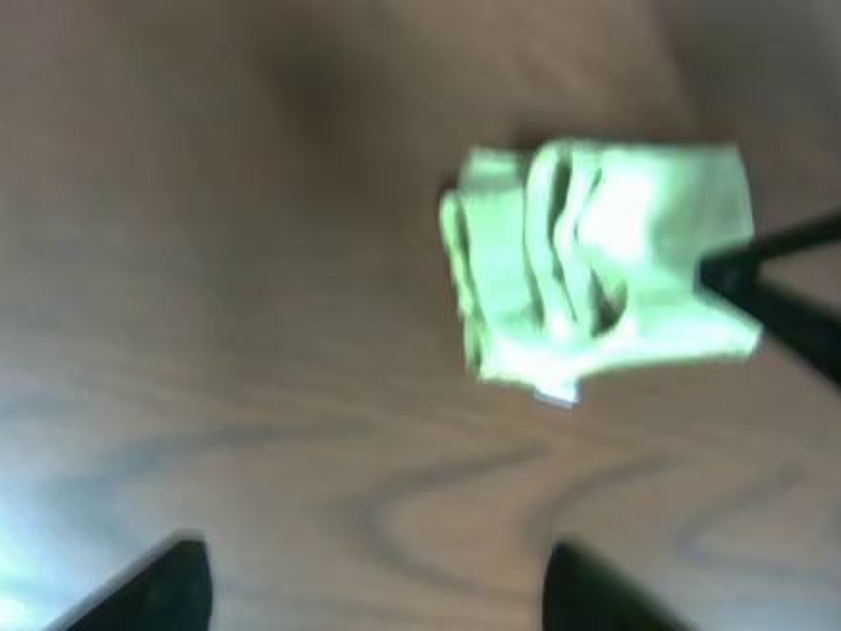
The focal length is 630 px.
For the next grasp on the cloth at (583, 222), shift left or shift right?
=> right
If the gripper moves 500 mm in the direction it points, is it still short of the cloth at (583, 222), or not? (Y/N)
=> N
